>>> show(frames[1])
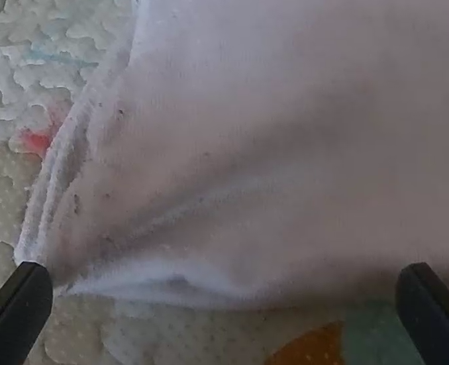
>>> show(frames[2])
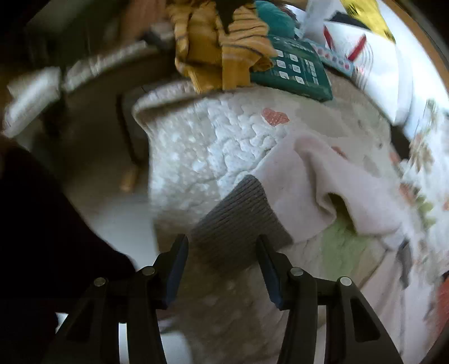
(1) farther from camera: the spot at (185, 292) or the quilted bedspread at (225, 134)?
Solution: quilted bedspread at (225, 134)
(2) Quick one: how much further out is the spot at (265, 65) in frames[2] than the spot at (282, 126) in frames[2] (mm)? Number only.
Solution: 50
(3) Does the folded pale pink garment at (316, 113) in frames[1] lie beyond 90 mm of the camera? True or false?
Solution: True
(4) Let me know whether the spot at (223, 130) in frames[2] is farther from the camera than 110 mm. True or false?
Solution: True
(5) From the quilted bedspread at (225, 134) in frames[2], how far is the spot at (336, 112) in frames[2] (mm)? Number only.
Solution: 309
